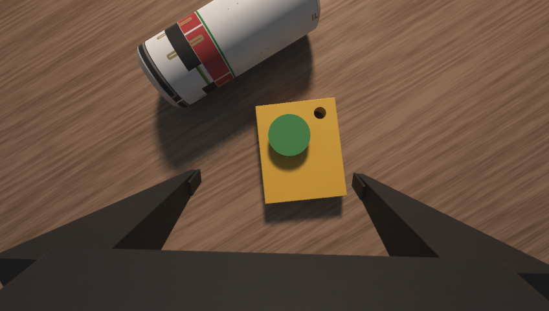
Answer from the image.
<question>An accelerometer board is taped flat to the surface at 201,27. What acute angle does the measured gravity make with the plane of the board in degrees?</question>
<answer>88</answer>
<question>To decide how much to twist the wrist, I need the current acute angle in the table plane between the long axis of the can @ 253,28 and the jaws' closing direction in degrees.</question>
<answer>33</answer>
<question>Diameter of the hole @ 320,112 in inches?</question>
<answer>0.4</answer>
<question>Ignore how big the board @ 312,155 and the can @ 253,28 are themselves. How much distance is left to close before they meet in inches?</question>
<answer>1.1</answer>
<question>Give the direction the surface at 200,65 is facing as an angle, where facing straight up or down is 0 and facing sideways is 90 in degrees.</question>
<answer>42</answer>
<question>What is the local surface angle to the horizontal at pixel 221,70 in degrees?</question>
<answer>66</answer>
